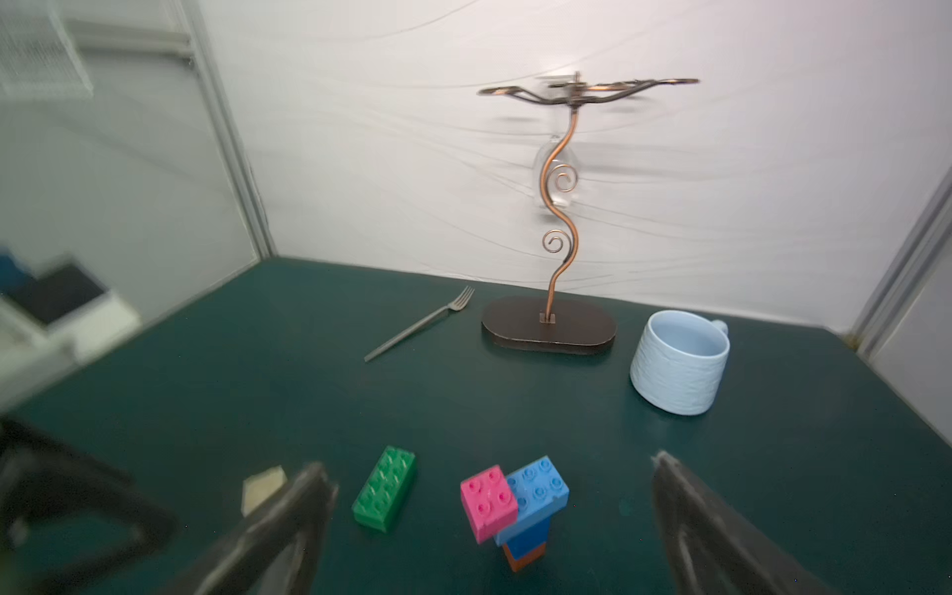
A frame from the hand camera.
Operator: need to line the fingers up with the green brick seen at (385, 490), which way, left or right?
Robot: Left.
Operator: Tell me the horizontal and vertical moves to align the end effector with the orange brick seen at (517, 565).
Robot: Right by 28 mm and down by 227 mm.
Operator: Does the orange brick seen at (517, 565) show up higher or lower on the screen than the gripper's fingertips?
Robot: Lower.
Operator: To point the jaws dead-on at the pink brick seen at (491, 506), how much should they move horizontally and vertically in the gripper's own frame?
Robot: Right by 5 mm and down by 140 mm.
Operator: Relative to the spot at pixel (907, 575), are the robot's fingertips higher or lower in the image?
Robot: Higher.
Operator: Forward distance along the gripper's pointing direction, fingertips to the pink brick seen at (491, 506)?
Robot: 83 mm.
